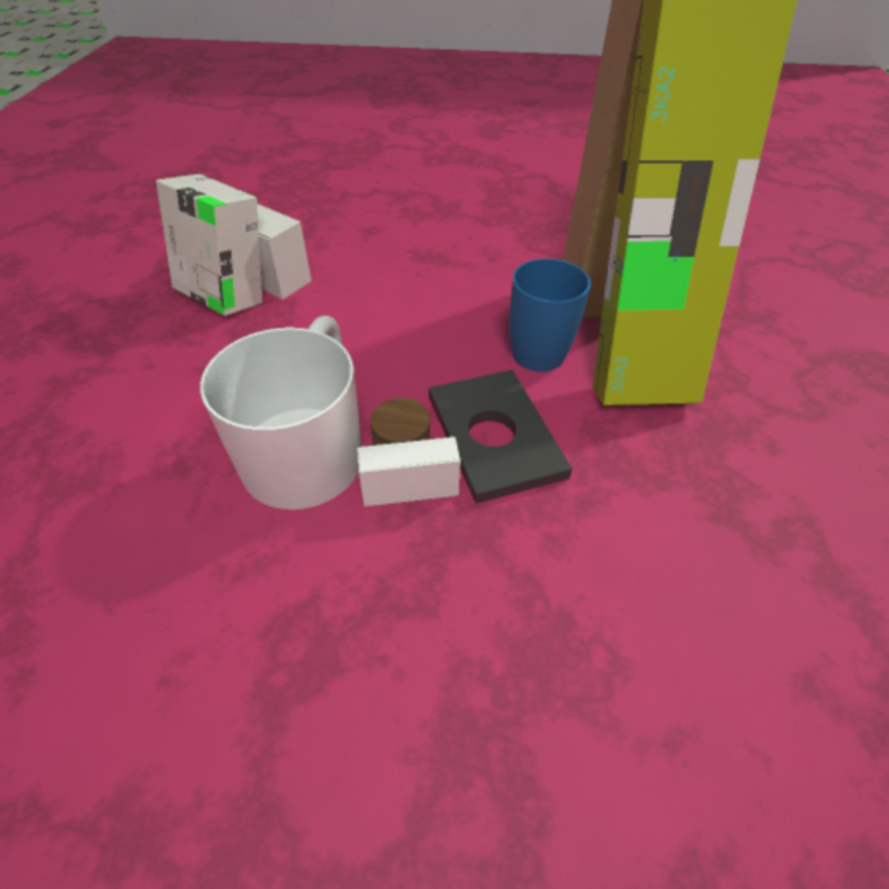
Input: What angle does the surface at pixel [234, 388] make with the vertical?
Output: 2 degrees.
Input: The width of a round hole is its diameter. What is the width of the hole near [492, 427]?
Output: 2.8 cm.
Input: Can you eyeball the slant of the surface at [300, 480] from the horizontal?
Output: 88 degrees.
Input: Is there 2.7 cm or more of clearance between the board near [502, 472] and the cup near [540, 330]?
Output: No.
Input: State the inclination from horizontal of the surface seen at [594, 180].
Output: 89 degrees.
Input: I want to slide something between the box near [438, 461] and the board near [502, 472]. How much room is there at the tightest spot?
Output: 0.4 cm.
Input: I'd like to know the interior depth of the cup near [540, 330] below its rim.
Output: 5.2 cm.
